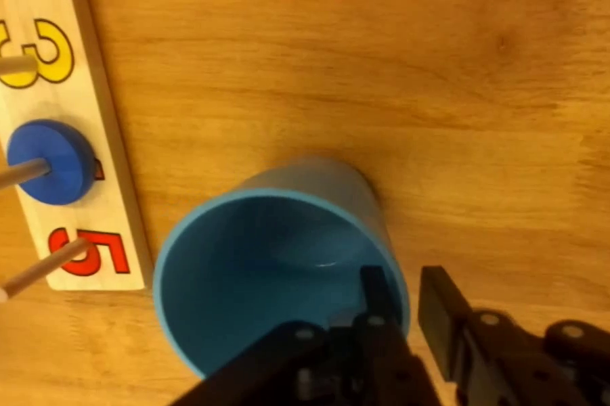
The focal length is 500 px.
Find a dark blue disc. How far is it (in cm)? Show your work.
Location: (53, 162)
Edge pixels: (32, 121), (73, 202)
Apparent size = √((73 - 32)² + (202 - 121)²) = 91 px
Real size ≈ 3.7 cm
Depth = focal length · real size / apparent size = 500 · 3.7 / 91 = 20.3 cm
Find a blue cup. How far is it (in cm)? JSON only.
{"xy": [219, 271], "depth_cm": 19.4}
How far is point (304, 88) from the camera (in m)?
0.203
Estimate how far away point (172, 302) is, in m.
0.157
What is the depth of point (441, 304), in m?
0.150
